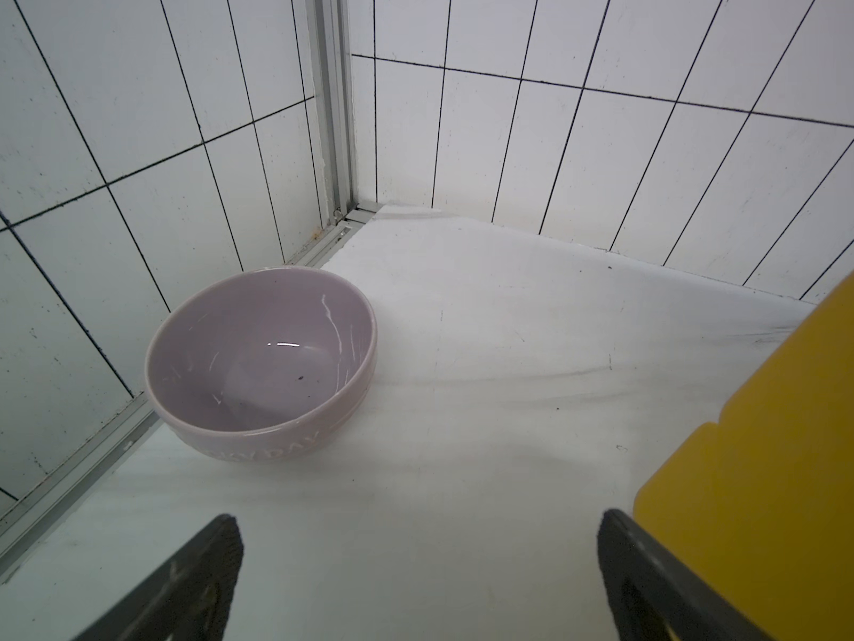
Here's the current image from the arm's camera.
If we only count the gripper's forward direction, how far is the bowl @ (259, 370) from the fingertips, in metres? About 0.129m
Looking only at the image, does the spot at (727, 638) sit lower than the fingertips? Yes
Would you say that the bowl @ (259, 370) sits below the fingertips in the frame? No
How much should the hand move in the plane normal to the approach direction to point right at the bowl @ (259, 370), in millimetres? Left 97mm, down 42mm
